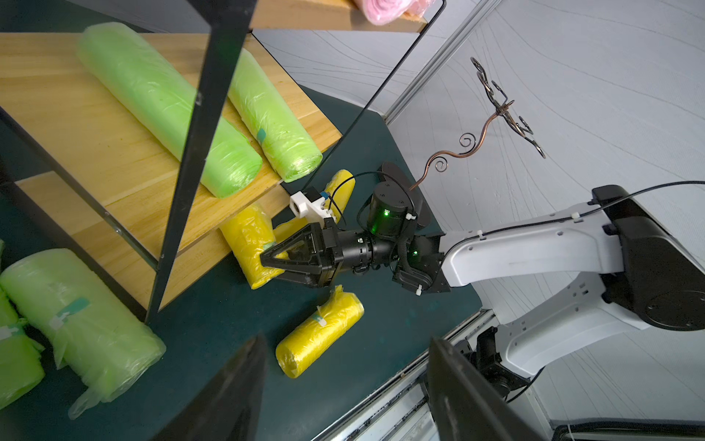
**Lateral offset direction of the labelled yellow roll at column 248, row 232 relative to the TCP: left or right?**
Left

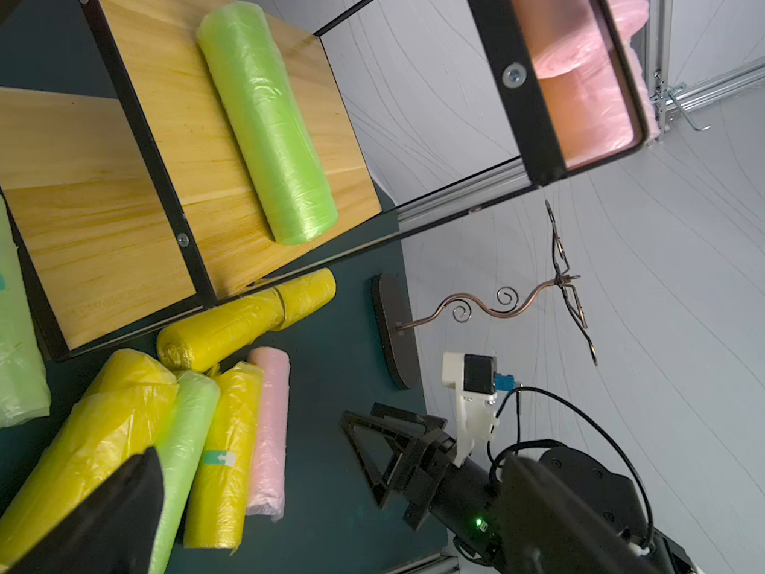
**Lateral offset direction of the outer pink roll at column 268, row 497 relative to the TCP: left or right?**
Left

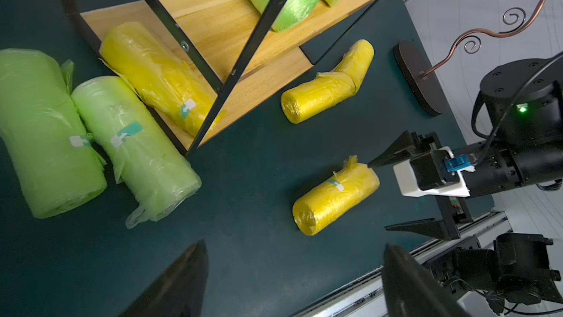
**Lateral offset direction of the labelled yellow roll at column 353, row 183 relative to the TCP: left or right?**
Right

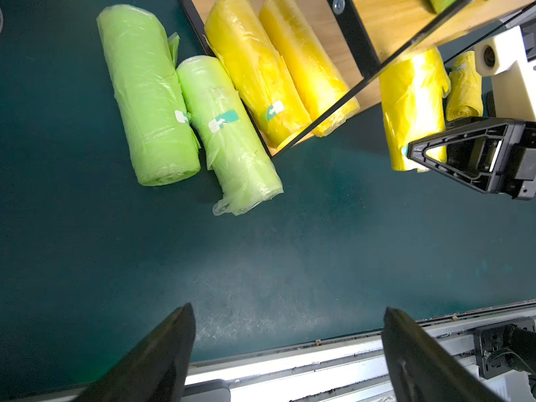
**Lateral offset direction of the green roll at column 140, row 55 relative to the TCP: left or right?**
Left

